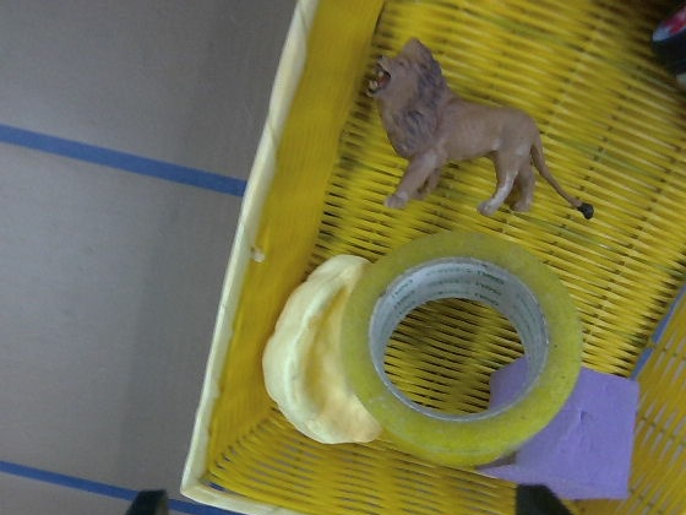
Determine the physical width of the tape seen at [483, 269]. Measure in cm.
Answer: Around 10.6 centimeters, I'd say.
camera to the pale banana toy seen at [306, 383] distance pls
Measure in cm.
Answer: The depth is 30.0 centimeters.
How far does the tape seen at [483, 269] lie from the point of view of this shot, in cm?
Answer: Close to 27.4 centimeters.
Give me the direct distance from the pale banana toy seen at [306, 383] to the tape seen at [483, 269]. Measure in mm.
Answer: They're about 106 millimeters apart.
